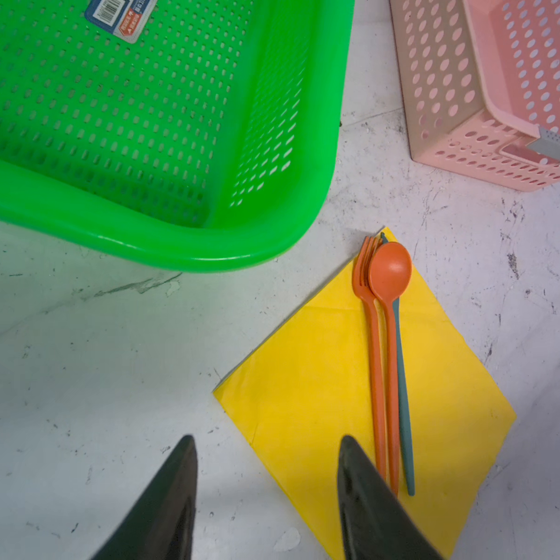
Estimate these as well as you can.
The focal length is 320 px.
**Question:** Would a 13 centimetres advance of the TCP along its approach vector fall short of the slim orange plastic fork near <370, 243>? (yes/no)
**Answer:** yes

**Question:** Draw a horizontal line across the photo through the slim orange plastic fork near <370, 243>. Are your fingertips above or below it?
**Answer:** below

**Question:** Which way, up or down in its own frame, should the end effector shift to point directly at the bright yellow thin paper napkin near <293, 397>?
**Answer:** down

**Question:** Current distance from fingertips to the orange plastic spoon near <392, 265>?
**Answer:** approximately 19.1 centimetres

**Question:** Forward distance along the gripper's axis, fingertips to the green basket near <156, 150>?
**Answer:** approximately 16.7 centimetres

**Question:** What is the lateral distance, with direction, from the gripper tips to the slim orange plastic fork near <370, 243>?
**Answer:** right by 8.5 centimetres

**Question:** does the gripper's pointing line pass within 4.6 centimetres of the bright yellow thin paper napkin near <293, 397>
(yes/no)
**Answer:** no

